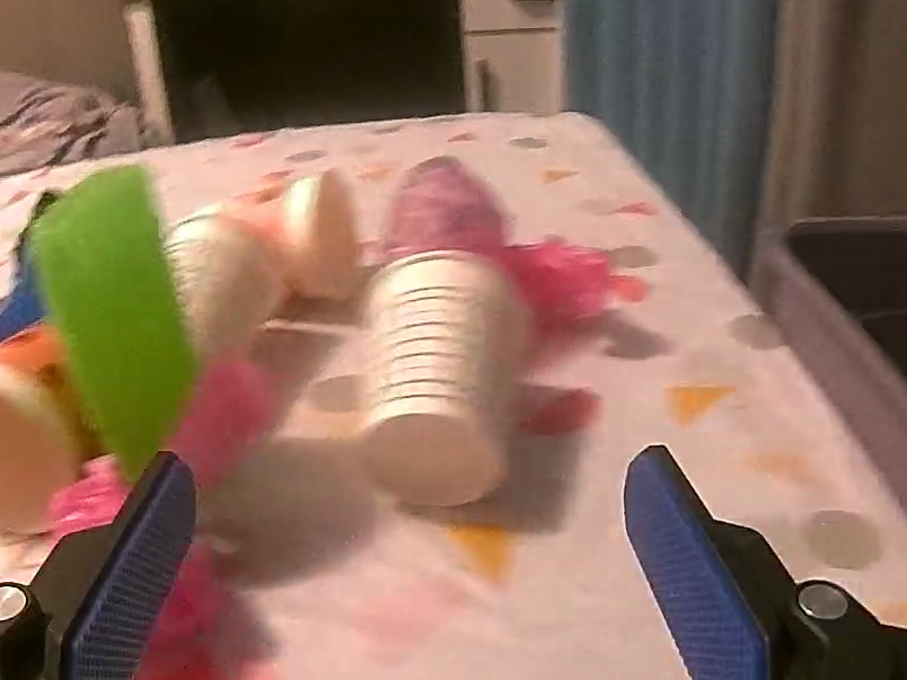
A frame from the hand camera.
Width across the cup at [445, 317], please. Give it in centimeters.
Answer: 5.4 centimeters
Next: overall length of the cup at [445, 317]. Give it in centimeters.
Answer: 9.8 centimeters
